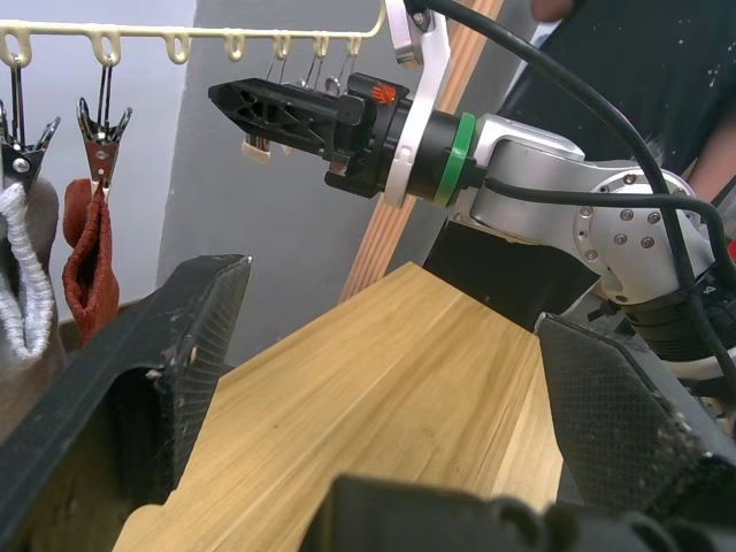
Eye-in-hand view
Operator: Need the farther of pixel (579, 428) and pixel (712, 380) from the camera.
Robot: pixel (712, 380)
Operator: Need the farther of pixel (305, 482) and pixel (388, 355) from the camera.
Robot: pixel (388, 355)
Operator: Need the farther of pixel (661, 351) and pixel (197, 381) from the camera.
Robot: pixel (661, 351)
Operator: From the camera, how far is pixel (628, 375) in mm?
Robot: 75
